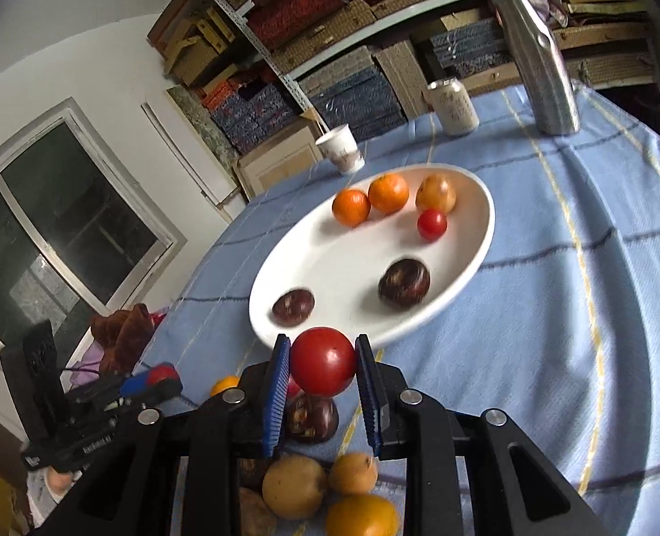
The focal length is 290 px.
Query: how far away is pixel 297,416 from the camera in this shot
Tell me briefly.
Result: Approximately 173 mm.
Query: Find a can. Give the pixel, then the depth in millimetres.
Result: 454,108, 357 mm
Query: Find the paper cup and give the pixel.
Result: 343,148
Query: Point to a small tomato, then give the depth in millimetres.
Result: 432,224, 233 mm
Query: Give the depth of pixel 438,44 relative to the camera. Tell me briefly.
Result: Pixel 438,44 sits about 860 mm away.
